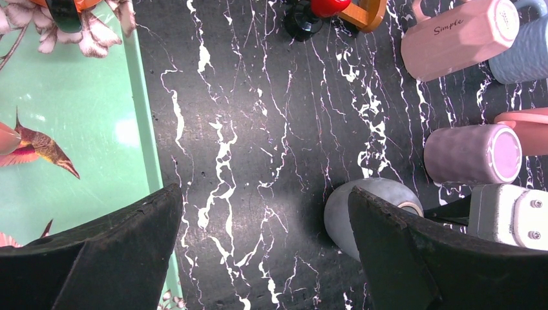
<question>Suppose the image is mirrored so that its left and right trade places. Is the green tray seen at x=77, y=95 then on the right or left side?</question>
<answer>right</answer>
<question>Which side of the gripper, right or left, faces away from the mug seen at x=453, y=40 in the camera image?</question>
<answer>left</answer>
